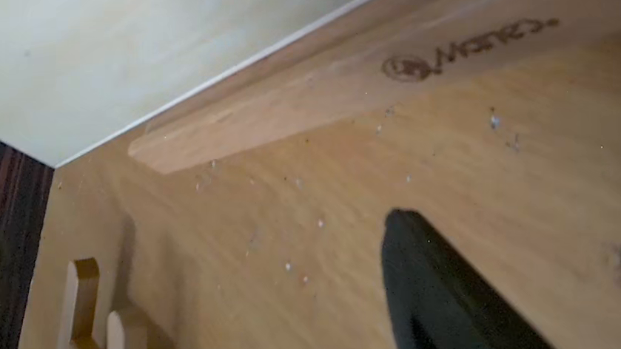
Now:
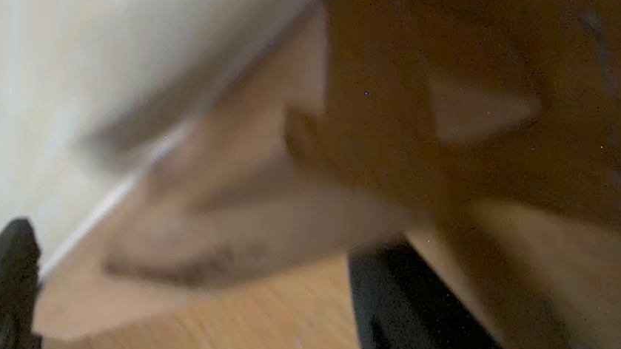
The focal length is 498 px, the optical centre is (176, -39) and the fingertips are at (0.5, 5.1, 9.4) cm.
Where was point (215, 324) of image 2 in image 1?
[301, 175]
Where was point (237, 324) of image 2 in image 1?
[332, 171]
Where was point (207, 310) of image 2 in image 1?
[293, 164]
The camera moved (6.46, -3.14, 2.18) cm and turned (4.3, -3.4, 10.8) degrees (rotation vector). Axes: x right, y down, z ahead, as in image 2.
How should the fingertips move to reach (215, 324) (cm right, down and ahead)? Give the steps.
Same point in image 1: (301, 175)
Lens distortion: small
Corrected for the turn = (301, 175) rotated by (-4.3, 3.4, -10.8) degrees = (382, 193)
Shift in x = 382 − 215 = 167 px
Pixels from centre = 382 − 176 = 206 px
Depth = (focal length × move right − pixels from centre × move ahead) / shift = (498 × 6.46 − 206 × 2.18) / 167 = (3217.08 − 449.08) / 167 = 2768 / 167 = 16.6 cm
Right of the camera ≈ 1.3 cm
Down from the camera ≈ 11.3 cm
Offset = (right, down, depth) − fingertips = (1.3, 11.3, 16.6) − (0.5, 5.1, 9.4) = (0.8, 6.2, 7.2) cm
Between the fingers? no
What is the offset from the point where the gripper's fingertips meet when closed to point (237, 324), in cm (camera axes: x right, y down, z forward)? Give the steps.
Same point in image 1: (332, 171)
Lens distortion: small
Corrected for the turn = (332, 171) rotated by (-4.3, 3.4, -10.8) degrees = (414, 184)
Shift in x = 414 − 237 = 177 px
Pixels from centre = 414 − 176 = 238 px
Depth = (focal length × move right − pixels from centre × move ahead) / shift = (498 × 6.46 − 238 × 2.18) / 177 = (3217.08 − 518.84) / 177 = 2698.24 / 177 = 15.2 cm
Right of the camera ≈ 1.9 cm
Down from the camera ≈ 10.3 cm
Offset = (right, down, depth) − fingertips = (1.9, 10.3, 15.2) − (0.5, 5.1, 9.4) = (1.4, 5.2, 5.8) cm
Between the fingers? no
